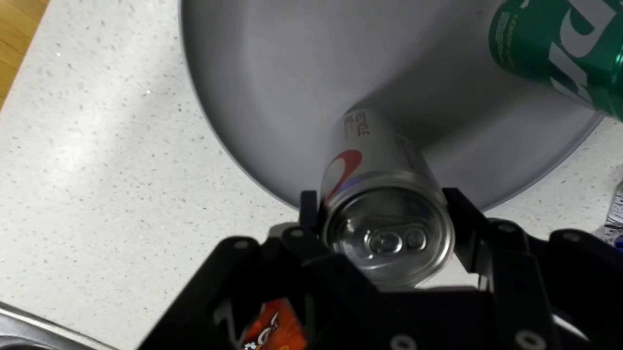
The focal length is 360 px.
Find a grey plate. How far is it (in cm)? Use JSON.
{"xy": [295, 60], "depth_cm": 22.1}
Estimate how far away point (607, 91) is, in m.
0.134
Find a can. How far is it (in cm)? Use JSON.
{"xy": [388, 227], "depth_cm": 14.3}
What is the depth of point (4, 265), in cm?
30.7
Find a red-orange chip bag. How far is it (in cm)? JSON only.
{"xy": [275, 332], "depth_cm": 30.4}
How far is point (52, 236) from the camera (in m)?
0.292
